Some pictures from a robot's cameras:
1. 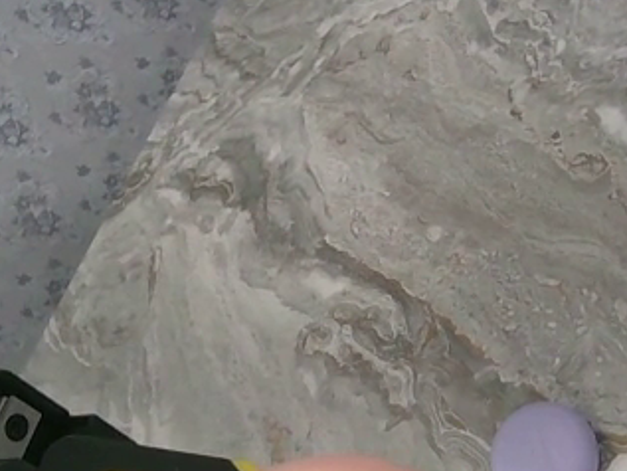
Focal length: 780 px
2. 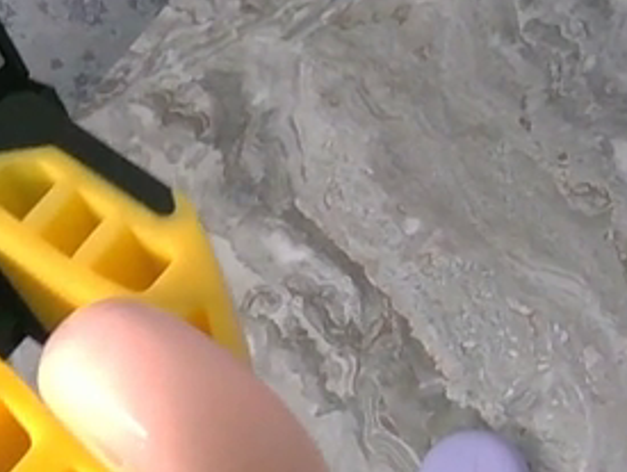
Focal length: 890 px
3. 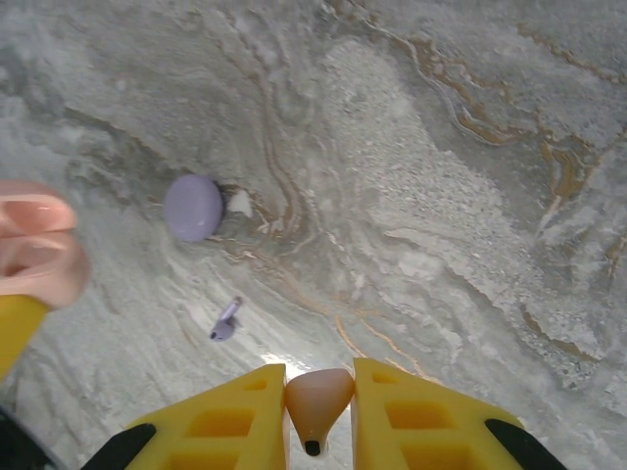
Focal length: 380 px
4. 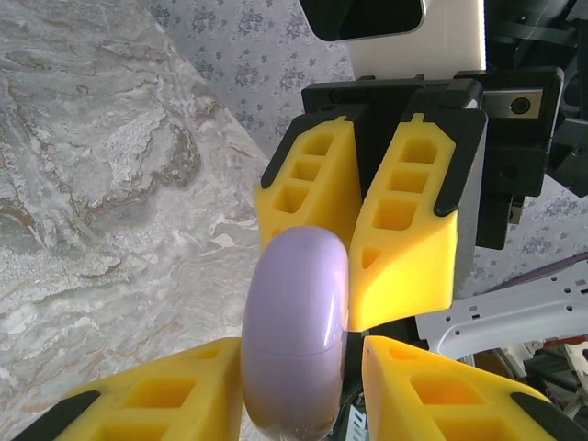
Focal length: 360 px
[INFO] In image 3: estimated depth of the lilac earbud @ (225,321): 277mm
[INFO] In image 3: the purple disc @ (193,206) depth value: 272mm
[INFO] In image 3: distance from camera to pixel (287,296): 256mm
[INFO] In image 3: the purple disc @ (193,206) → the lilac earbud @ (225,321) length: 86mm
